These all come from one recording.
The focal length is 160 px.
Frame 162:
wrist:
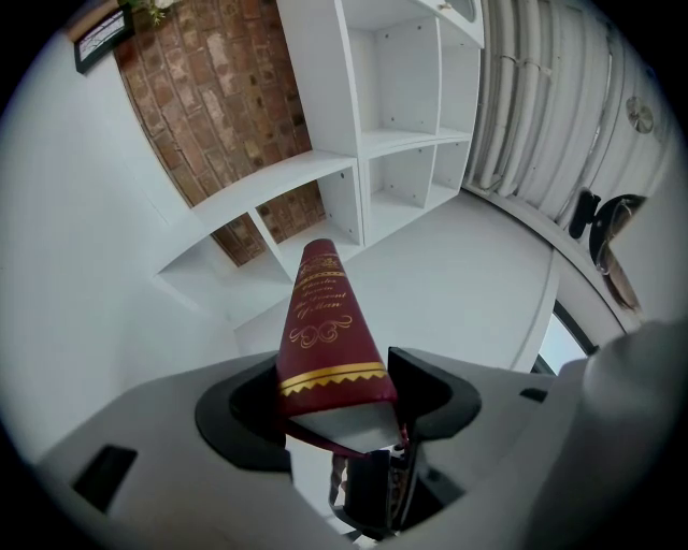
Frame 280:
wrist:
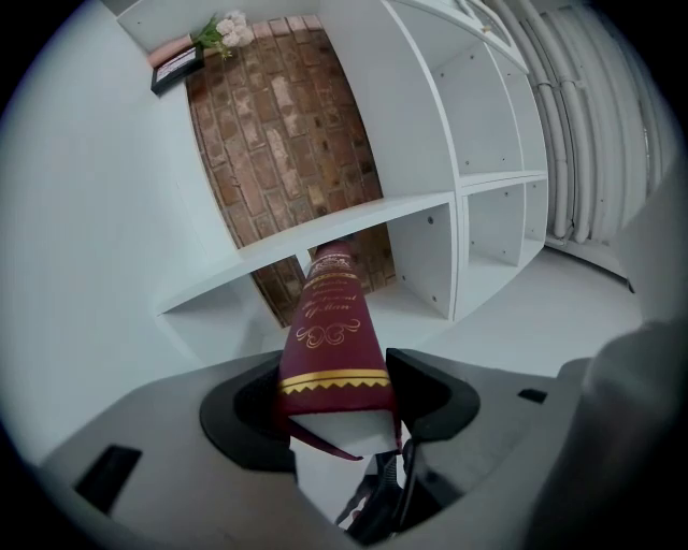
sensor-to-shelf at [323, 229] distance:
189 millimeters.
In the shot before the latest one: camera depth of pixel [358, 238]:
491 millimeters.
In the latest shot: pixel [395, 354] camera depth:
78 millimeters.
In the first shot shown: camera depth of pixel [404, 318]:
684 millimeters.
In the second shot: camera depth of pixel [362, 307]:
96 millimeters.
